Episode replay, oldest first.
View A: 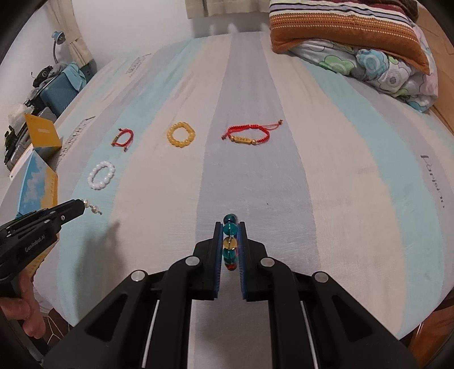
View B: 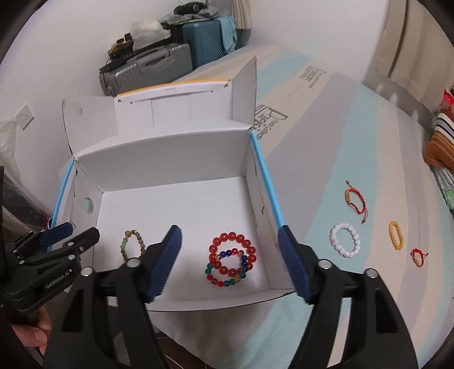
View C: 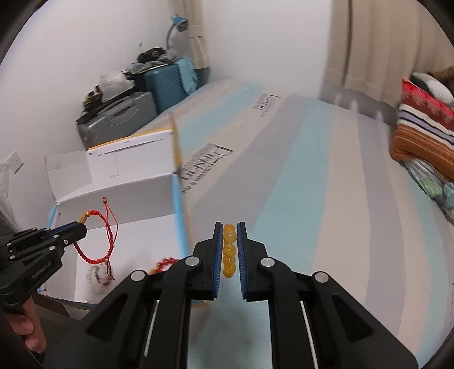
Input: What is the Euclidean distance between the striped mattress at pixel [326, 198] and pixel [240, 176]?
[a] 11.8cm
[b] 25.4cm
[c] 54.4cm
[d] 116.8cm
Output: [b] 25.4cm
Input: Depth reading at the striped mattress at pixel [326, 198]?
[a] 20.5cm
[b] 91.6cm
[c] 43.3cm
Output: [c] 43.3cm
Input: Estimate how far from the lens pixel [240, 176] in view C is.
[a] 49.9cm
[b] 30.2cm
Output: [a] 49.9cm
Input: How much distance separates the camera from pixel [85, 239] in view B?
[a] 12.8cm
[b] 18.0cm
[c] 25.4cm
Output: [a] 12.8cm
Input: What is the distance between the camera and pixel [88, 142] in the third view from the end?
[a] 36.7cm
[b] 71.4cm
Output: [a] 36.7cm
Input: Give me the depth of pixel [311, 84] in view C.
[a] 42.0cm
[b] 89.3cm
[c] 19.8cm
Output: [b] 89.3cm
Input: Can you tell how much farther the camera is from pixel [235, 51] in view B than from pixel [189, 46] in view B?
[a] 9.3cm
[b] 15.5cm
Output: [b] 15.5cm
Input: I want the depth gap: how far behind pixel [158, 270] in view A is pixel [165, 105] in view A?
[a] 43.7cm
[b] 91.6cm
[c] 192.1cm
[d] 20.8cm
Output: [d] 20.8cm
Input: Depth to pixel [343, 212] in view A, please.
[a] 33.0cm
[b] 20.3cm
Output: [b] 20.3cm
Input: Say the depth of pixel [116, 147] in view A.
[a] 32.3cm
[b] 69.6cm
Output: [a] 32.3cm
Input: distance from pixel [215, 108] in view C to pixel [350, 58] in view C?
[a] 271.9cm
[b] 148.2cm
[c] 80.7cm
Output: [c] 80.7cm
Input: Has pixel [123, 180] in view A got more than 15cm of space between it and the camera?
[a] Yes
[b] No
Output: [a] Yes
